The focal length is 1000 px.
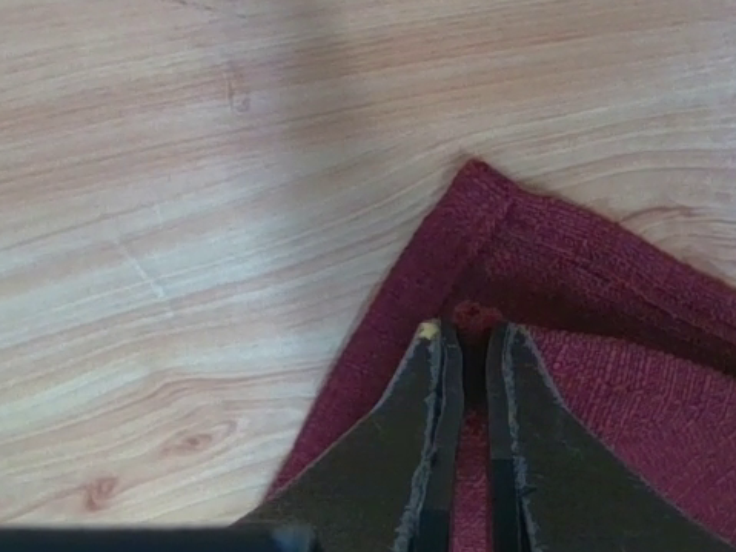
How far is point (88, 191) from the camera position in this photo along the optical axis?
16.6 cm

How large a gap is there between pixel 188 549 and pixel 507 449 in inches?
2.57

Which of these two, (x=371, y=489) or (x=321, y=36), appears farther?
(x=321, y=36)

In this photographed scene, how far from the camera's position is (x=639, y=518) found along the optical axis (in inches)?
3.17

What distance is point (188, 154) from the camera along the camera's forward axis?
16.2 centimetres

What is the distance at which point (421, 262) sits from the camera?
0.538ft

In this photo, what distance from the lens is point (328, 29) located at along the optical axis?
0.494 feet

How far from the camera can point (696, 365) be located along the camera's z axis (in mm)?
165

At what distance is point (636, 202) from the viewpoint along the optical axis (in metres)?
0.16

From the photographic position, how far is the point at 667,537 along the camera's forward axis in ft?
0.26

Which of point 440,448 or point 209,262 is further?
point 209,262

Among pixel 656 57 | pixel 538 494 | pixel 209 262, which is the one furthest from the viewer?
pixel 209 262

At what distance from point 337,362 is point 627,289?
2.01 inches

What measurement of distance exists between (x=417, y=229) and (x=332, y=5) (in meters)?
0.04

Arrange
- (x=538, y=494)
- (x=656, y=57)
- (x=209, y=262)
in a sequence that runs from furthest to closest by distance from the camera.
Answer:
(x=209, y=262) > (x=656, y=57) > (x=538, y=494)

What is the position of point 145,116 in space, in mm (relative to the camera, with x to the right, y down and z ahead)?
(-34, -25, 159)

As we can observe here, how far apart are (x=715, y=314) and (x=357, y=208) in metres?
0.06

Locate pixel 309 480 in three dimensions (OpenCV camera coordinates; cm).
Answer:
(-0.5, 1.8, 9.1)

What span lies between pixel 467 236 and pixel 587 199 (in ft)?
0.07

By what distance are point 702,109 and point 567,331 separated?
0.141ft

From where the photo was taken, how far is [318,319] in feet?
0.56

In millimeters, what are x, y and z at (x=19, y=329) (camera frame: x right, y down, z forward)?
(-59, 9, 179)

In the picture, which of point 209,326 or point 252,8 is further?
point 209,326
